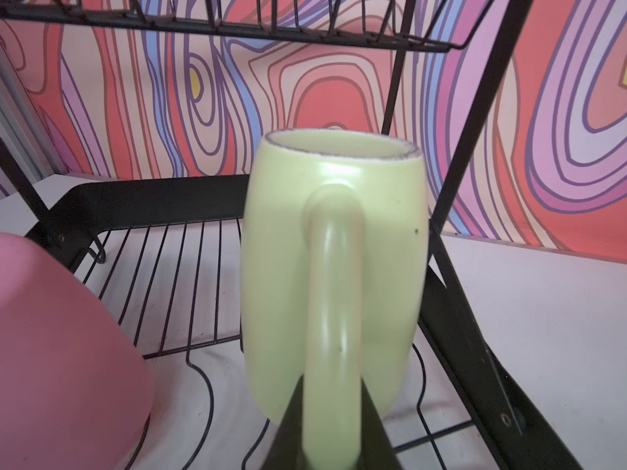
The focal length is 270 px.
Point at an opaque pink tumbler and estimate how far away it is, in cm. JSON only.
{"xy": [48, 382], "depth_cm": 10.2}
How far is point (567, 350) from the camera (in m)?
0.240
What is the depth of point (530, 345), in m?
0.241
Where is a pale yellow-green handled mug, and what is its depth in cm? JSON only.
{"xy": [333, 248], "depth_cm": 6.7}
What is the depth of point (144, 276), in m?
0.239
